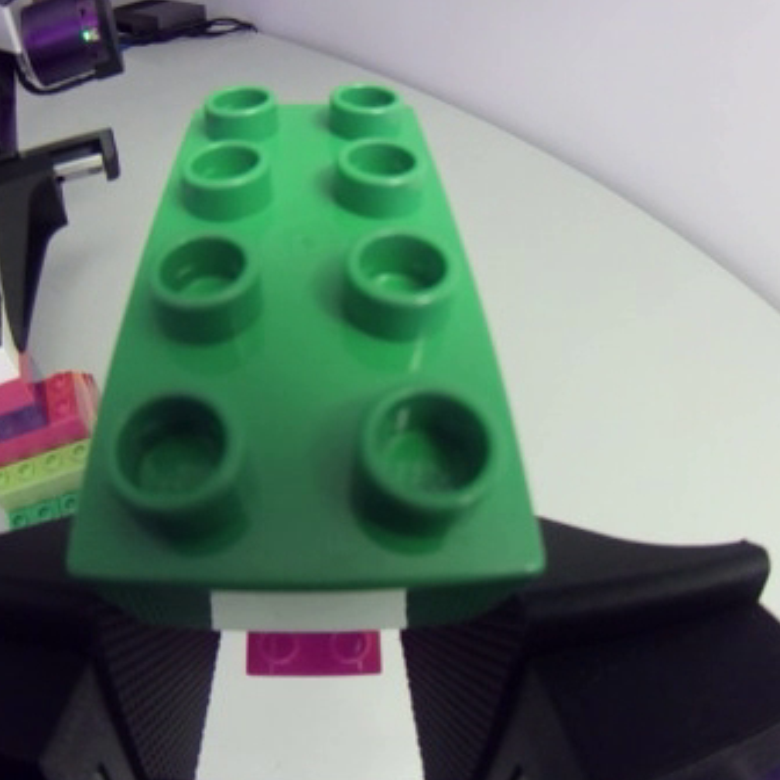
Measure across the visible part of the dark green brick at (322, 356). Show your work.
Physical size ≈ 4.7 cm
Opposite edges: (111, 360), (494, 354)
Size in pixels = √((494 − 111)² + (360 − 354)²) = 383 px
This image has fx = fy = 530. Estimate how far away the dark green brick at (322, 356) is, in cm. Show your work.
Distance from the camera = focal length × physical size ÷ size in pixels = 530 × 4.7 ÷ 383 = 6.5 cm
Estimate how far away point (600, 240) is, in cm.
45.9
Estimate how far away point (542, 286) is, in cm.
41.1
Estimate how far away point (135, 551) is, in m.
0.05
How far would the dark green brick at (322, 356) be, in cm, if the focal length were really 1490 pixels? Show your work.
Distance from the camera = focal length × physical size ÷ size in pixels = 1490 × 4.7 ÷ 383 = 18.3 cm
